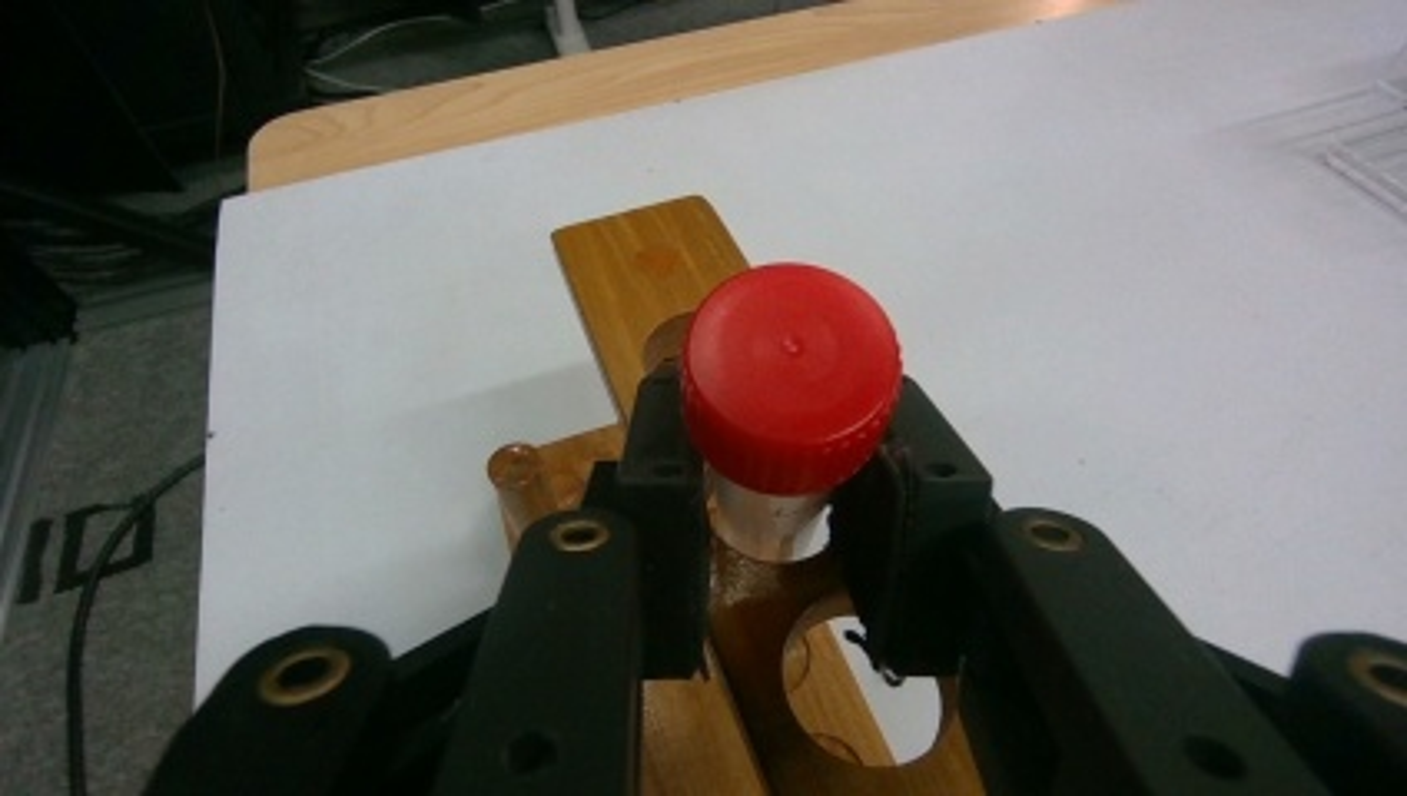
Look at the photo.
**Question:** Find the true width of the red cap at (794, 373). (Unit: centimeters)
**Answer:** About 1.8 cm across.

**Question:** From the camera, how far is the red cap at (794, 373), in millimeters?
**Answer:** Close to 59 mm.

